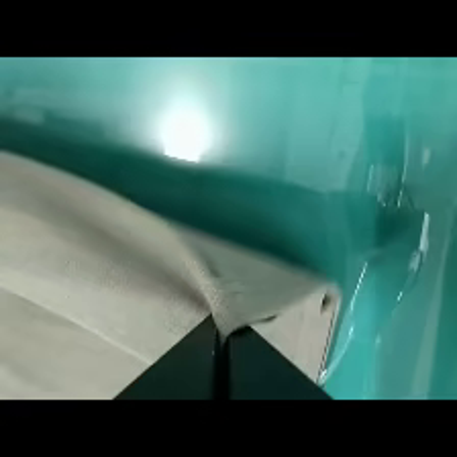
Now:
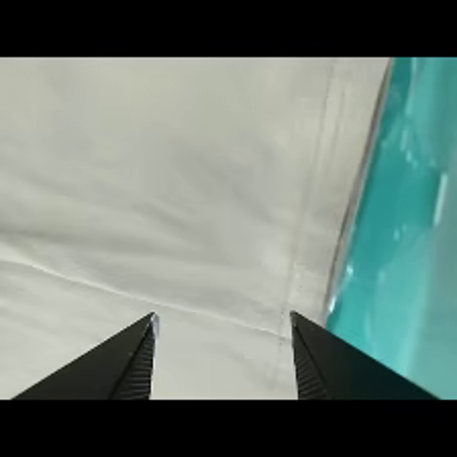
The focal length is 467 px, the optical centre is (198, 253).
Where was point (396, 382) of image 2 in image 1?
on the gripper
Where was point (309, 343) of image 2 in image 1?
on the gripper
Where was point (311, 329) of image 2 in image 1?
on the gripper
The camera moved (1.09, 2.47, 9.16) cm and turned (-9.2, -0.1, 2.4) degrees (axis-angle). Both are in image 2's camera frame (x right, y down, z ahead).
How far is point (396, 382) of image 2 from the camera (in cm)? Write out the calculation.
In image 1: it moves with the camera, so can't triangulate
Depth ~ 11.1 cm
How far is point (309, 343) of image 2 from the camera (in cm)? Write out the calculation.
In image 1: it moves with the camera, so can't triangulate
Depth ~ 13.9 cm
